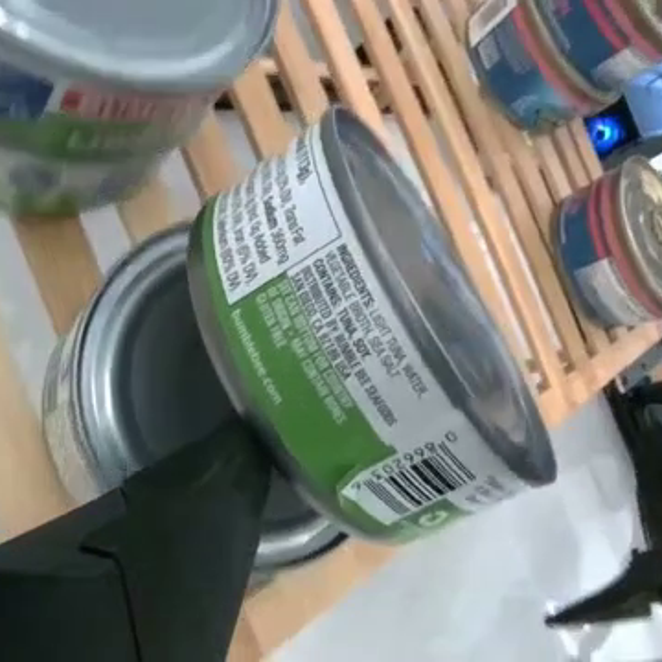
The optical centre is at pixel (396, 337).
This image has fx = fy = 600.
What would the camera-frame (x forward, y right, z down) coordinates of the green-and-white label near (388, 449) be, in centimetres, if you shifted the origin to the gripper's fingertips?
(-1.7, -1.1, -0.2)
